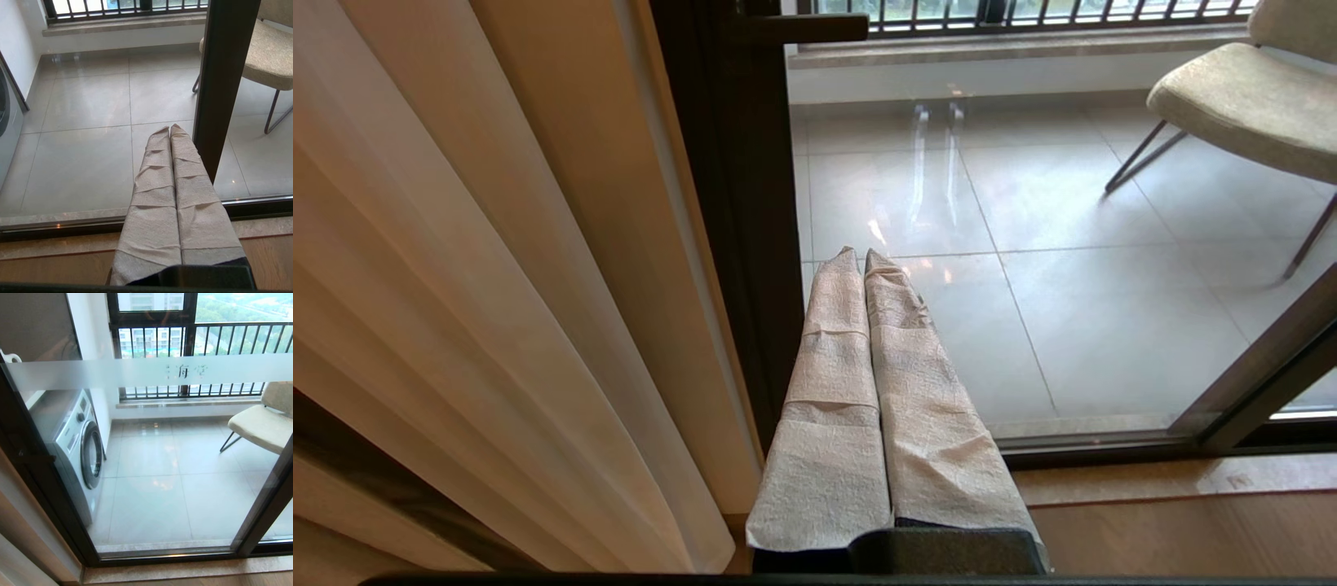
- So how far is the curtains at 480,268 from the point at 347,99?
- They're about 12.8 centimeters apart.
- Give the depth of the curtains at 480,268 relative to the camera.
- Somewhere near 37.9 centimeters.
- What's the range from the camera to the point at 1243,538?
- I'd say 102.2 centimeters.
- How far back from the lens is the point at 1162,478?
- Around 110.2 centimeters.
